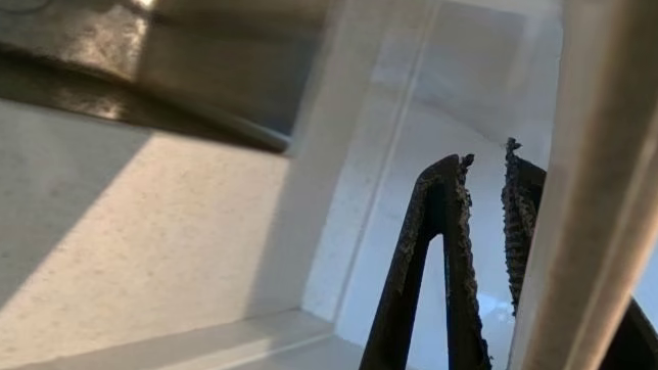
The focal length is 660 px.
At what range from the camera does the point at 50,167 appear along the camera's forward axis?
370mm

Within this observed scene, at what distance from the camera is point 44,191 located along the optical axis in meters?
0.372

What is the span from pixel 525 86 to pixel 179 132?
0.326m

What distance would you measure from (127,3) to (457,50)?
0.302 m

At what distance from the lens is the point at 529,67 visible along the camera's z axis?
23.90 inches

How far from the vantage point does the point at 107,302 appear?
432 mm

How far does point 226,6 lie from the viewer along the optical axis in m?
0.611

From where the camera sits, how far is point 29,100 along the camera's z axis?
0.369 meters

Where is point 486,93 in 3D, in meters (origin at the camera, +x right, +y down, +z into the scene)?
(0.150, -0.087, 0.619)

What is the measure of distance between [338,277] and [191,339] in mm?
186

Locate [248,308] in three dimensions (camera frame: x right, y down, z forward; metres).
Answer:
(-0.066, 0.104, 0.572)

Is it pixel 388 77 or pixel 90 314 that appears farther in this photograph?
pixel 388 77

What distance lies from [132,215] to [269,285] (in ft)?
0.623

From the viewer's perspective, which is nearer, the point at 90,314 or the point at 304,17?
the point at 90,314

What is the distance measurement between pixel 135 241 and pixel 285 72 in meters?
0.214

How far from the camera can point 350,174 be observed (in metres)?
0.646

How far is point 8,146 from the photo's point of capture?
34.8cm

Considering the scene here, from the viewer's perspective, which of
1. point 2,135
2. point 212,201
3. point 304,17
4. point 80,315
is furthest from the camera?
point 304,17

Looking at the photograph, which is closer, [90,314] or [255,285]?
[90,314]

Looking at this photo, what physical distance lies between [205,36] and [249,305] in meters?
0.242

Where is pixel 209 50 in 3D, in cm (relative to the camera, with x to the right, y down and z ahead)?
(-10.3, -11.9, 61.3)

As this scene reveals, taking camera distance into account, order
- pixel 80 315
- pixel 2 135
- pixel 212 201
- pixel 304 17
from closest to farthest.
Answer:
pixel 2 135
pixel 80 315
pixel 212 201
pixel 304 17

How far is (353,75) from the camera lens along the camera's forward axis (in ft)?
2.036
